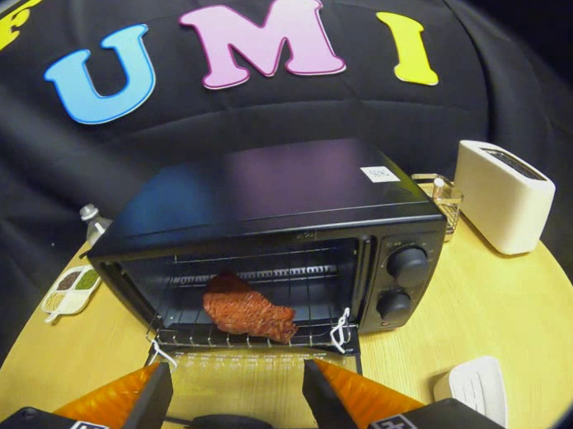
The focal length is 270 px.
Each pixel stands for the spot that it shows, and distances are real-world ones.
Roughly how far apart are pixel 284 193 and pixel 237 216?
0.050m

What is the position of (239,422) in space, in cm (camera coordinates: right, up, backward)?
(-3.6, -24.7, -19.7)

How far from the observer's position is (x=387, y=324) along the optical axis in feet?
0.844

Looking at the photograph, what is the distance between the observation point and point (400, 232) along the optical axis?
19.3 cm

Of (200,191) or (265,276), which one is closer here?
(200,191)

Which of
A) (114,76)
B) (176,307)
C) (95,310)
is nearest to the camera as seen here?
(176,307)

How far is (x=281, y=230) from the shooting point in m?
0.193

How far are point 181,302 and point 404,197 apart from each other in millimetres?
310

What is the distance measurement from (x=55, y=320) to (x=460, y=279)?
746 millimetres

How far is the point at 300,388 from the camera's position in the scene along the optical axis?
9.17 inches

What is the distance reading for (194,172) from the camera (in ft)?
1.090

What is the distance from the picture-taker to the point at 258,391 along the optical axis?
23.4 cm

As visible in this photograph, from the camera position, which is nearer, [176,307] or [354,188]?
[354,188]

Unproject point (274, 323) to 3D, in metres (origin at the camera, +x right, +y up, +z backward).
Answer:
(-0.009, -0.116, -0.235)

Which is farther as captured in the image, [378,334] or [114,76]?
[114,76]

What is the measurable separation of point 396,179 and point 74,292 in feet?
1.980

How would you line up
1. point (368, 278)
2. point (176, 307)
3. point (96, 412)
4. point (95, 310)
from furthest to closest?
point (95, 310), point (176, 307), point (368, 278), point (96, 412)

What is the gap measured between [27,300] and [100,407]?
1041mm

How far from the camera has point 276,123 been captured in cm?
65.0

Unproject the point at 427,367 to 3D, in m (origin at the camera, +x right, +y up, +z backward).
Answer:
(0.174, -0.183, -0.228)

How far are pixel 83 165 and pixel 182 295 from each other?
1.990ft

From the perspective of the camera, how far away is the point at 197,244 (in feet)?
0.648

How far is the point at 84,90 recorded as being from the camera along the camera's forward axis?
19.89 inches
